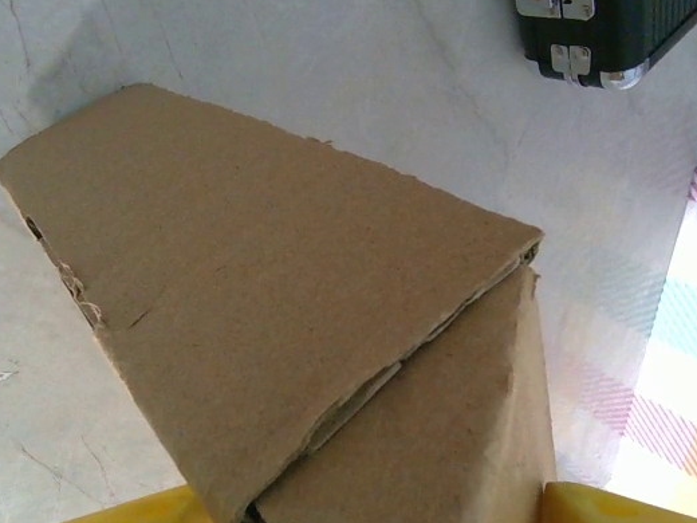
Is the metal latch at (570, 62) to the right of the box at (314, 321) or to the left of it, in the image?

Right

Does the box at (314, 321) need to move down or up in the image so that it reaches the black case at (589, 36)?

Up

Taking the black case at (589, 36) as the fixed target, in which direction, right or left, must the box at (314, 321) travel within the frame?

Right

